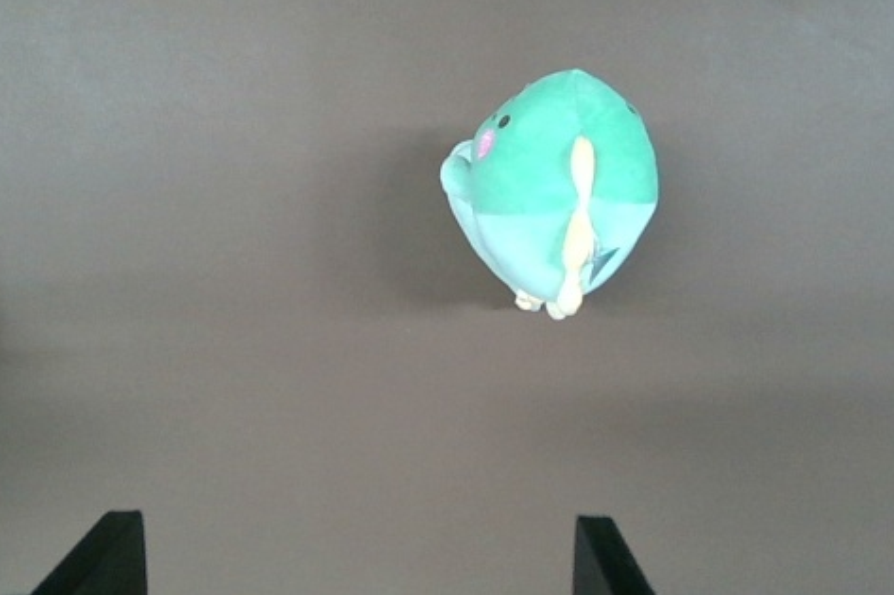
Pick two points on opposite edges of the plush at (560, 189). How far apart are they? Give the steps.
Actual size ≈ 10.9 cm
Edge pixels: (495, 114), (622, 261)
Apparent size = sqrt((622 - 495)^2 + (261 - 114)^2) = 194 px
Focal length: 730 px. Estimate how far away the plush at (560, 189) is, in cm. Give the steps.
Distance = focal length * actual size / apparent size = 730 * 10.9 / 194 = 41.0 cm
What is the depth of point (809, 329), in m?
0.56
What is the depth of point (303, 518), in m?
0.59
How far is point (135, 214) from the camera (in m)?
0.56
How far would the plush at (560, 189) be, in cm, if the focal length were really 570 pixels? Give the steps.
Distance = focal length * actual size / apparent size = 570 * 10.9 / 194 = 32.0 cm
